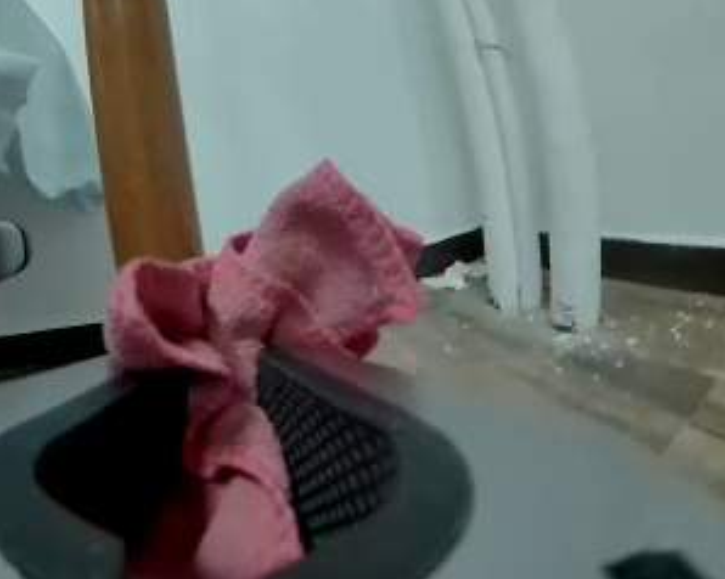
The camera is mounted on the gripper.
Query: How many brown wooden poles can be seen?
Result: Just one
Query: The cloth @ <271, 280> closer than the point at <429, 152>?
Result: Yes.
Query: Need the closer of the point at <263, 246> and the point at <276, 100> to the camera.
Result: point at <263, 246>
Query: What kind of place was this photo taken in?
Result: It is indoors, near the corner of a room with a wood-look floor scattered with white flecks.
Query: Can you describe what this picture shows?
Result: A crumpled pink cloth is held up close to the camera by a dark gripper, with pale walls and white pipes behind it.
